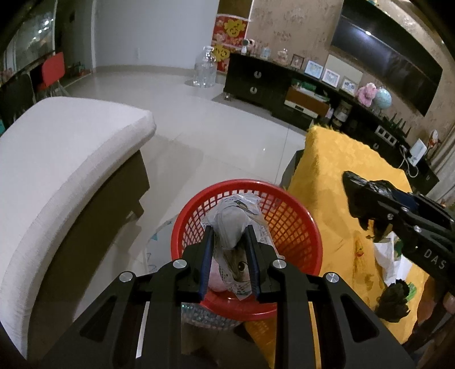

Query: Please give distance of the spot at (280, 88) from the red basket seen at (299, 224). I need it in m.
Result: 1.243 meters.
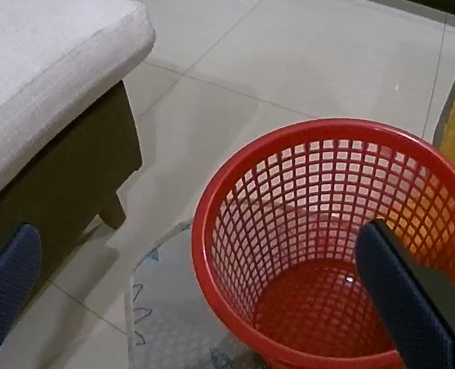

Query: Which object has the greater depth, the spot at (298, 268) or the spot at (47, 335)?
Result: The spot at (47, 335).
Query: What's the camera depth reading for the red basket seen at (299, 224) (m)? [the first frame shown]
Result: 0.262 meters.
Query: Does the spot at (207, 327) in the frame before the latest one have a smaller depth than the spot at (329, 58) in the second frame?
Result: Yes.
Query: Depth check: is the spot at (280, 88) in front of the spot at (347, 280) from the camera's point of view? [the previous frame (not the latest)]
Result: No.
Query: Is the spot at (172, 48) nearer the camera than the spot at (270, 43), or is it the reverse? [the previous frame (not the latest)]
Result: The spot at (270, 43).
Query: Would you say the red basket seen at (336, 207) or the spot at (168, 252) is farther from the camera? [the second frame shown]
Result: The spot at (168, 252).
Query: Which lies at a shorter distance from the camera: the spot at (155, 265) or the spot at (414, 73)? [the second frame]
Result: The spot at (155, 265).
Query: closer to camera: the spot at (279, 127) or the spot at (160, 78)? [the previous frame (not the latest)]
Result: The spot at (279, 127).
